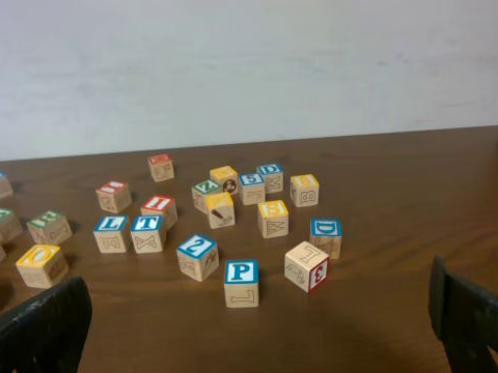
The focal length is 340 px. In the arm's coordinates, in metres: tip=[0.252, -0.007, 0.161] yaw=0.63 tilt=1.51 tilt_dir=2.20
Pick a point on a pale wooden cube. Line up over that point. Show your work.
Pale wooden cube: at (43, 265)
Spot straight below the gripper: below the picture
Gap right in the picture ≈ -0.211 m
Gap up in the picture ≈ 0.174 m
Picture right, in the arm's axes = (cos(yaw), sin(yaw)) = (cos(0.63), sin(0.63)) = (0.808, 0.589)
Picture up, in the arm's axes = (-sin(yaw), cos(yaw)) = (-0.589, 0.808)
Move = gap right × picture right + gap up × picture up = -0.211 × (0.808, 0.589) + 0.174 × (-0.589, 0.808) = (-0.273, 0.016) m
Target = tip + move = (0.252, -0.007) + (-0.273, 0.016) = (-0.021, 0.009) m
Length of the move = √((-0.273)² + 0.016²) = 0.273 m
Already lined up (within 0.02 m)? 0.273 ≥ 0.02, so no
